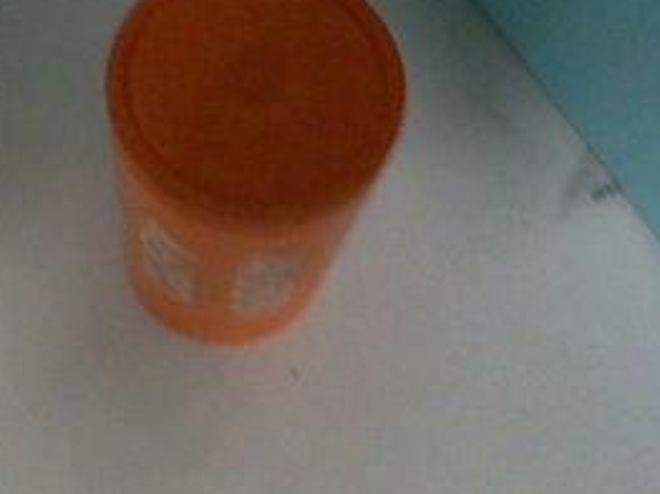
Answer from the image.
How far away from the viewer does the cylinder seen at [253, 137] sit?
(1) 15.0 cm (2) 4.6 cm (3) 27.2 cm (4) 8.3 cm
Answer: 1
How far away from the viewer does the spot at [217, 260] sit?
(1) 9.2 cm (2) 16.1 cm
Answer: 2
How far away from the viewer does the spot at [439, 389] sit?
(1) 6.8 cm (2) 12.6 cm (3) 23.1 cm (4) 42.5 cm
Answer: 3
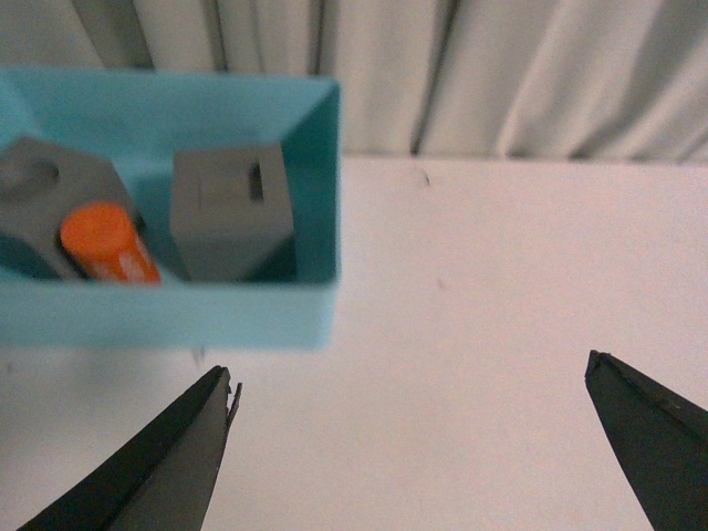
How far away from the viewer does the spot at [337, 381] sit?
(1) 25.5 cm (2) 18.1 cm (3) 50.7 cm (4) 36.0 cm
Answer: 4
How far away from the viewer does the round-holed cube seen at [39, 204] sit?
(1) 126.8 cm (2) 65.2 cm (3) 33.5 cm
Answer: 3
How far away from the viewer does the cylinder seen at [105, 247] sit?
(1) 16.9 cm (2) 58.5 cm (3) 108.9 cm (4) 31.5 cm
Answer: 4
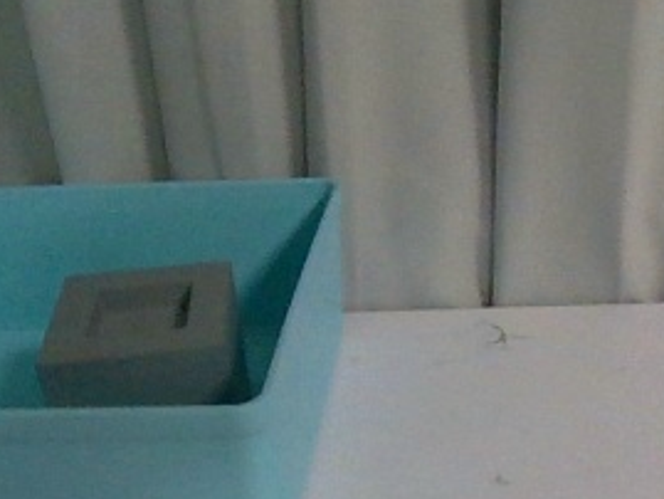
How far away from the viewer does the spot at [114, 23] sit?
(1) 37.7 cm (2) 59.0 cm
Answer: 2
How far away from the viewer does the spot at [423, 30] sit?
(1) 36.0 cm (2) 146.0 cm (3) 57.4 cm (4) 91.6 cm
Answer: 3
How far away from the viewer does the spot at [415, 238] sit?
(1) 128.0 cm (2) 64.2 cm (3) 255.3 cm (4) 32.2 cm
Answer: 2
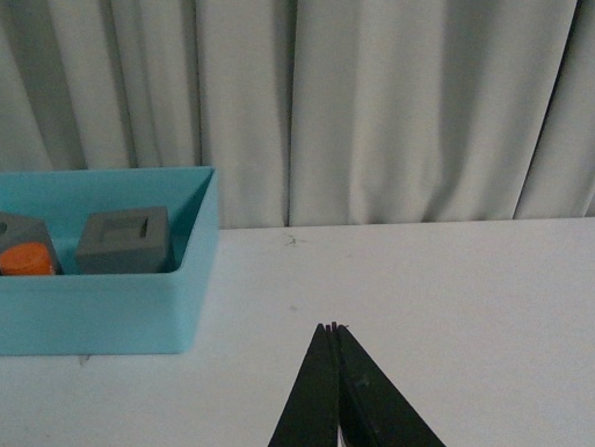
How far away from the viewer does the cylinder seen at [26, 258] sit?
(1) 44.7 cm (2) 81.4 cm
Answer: 1
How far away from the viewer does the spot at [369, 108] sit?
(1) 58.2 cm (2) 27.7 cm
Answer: 1
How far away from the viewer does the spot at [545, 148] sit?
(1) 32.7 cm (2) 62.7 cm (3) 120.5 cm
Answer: 2
